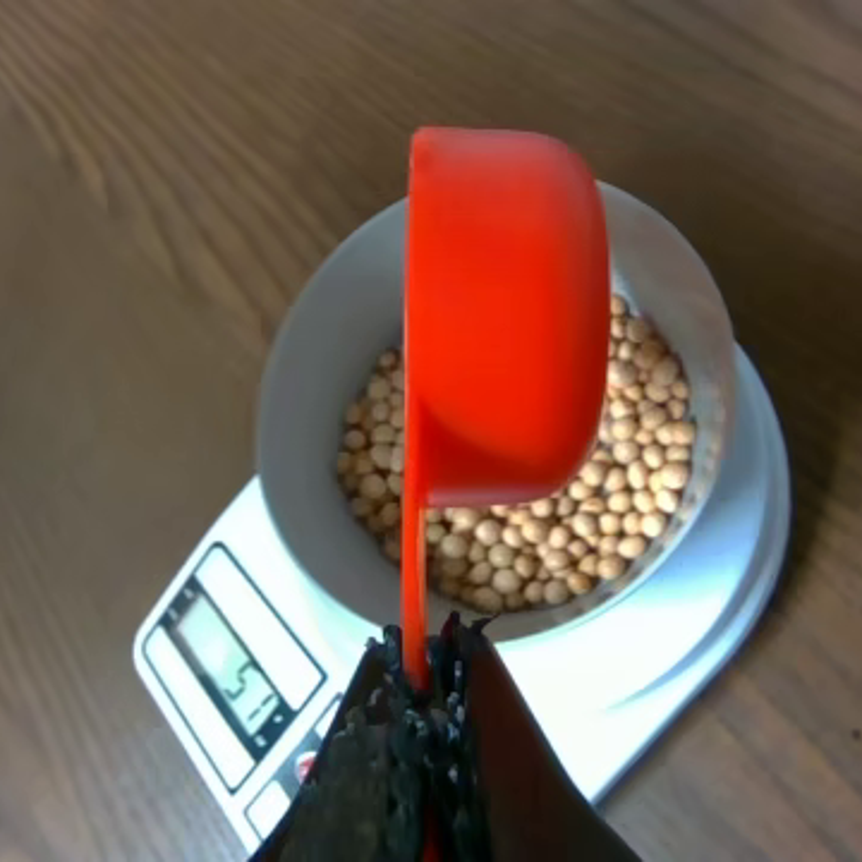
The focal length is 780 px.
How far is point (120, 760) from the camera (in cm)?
29.8
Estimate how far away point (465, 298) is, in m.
0.11
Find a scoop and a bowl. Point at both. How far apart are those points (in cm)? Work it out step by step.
Scoop: at (506, 264), depth ≈ 11.0 cm
Bowl: at (343, 326), depth ≈ 22.5 cm
Gap across the image ≈ 3.3 cm
Depth gap = 22.5 - 11.0 = 11.5 cm
Straight-line distance = √(gap across the image² + depth gap²) = √(3.3² + 11.5²) = 12.0 cm
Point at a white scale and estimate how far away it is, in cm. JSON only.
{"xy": [247, 647], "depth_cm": 26.5}
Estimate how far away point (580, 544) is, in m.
0.20
